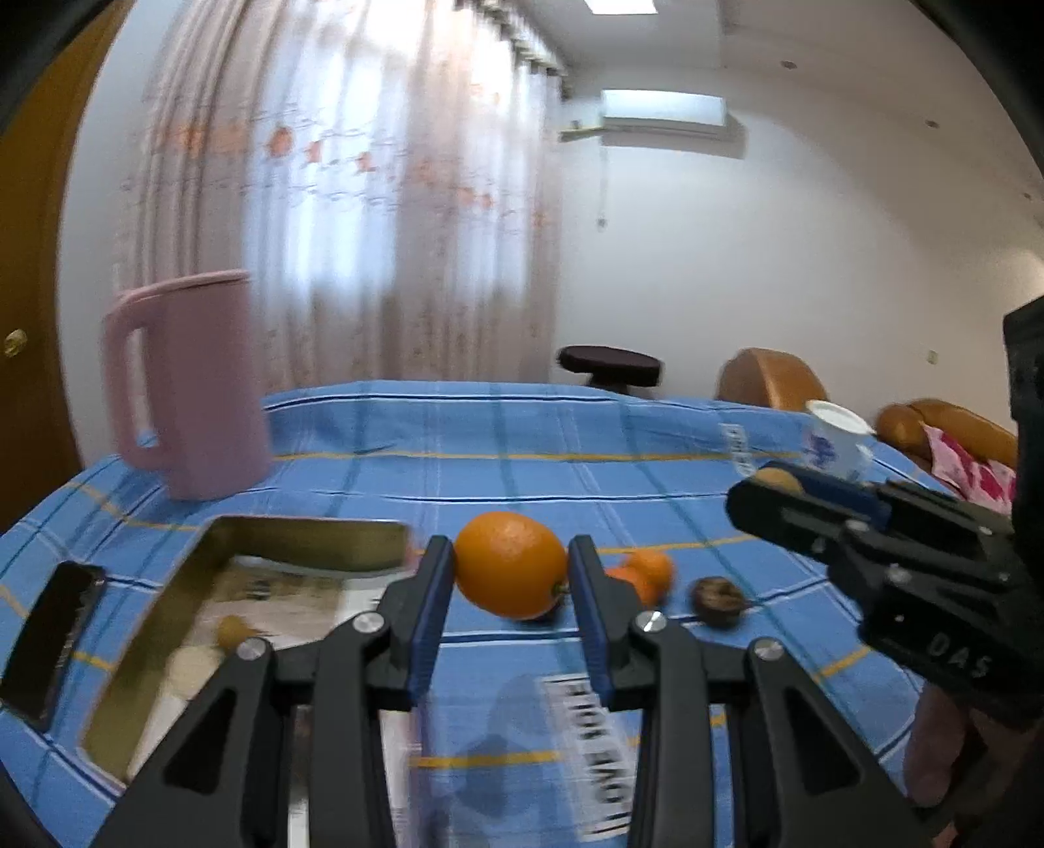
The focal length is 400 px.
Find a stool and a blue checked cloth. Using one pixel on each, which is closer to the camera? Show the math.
Stool: pixel (611, 365), depth ≈ 203.7 cm
Blue checked cloth: pixel (522, 456), depth ≈ 43.2 cm
Depths: 43.2 < 203.7
Closer to the camera: blue checked cloth
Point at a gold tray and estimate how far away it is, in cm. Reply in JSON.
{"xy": [307, 535], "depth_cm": 23.3}
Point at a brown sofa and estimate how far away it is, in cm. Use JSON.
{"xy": [770, 378], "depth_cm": 123.8}
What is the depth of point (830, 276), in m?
1.767
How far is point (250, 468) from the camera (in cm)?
34.0
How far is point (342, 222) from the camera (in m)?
1.027
